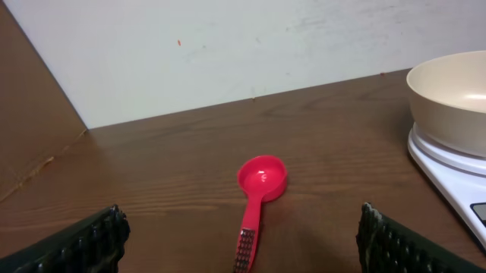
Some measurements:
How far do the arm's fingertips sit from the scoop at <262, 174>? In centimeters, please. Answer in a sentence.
From the end effector fingertips to the scoop at <262, 174> it is 25.1 centimeters.
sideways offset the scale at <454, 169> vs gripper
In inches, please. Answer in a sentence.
To line the gripper up with the scale at <454, 169>, it needs to move 8.8 inches to the right.
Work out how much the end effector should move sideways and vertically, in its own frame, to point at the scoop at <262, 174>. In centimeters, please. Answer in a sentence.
To center the scoop at <262, 174> on the tool axis, the gripper moves 2.4 centimeters to the right and 12.7 centimeters down.
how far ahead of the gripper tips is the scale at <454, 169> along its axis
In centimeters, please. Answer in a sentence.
The approach-axis offset between the TCP and the scale at <454, 169> is 14.7 centimeters.
